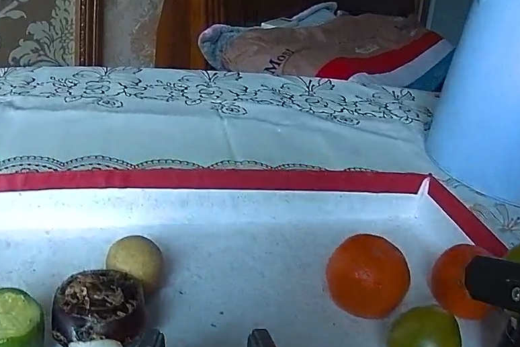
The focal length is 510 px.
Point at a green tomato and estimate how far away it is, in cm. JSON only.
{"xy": [424, 340], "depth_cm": 19.7}
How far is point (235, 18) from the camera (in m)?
1.208
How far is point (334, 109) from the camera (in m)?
0.530
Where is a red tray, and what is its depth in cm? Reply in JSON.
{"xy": [183, 179], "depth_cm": 29.0}
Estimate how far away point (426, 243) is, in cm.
30.8
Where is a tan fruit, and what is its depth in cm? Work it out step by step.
Position in the image: (134, 259)
Opposite edges: (112, 244), (161, 275)
Size in pixels = sqrt((161 - 112)^2 + (275 - 244)^2) = 58 px
Actual size: about 2.7 cm
Depth = focal length * actual size / size in pixels = 510 * 2.7 / 58 = 23.7 cm
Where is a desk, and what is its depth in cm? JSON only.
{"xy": [143, 116], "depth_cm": 44.4}
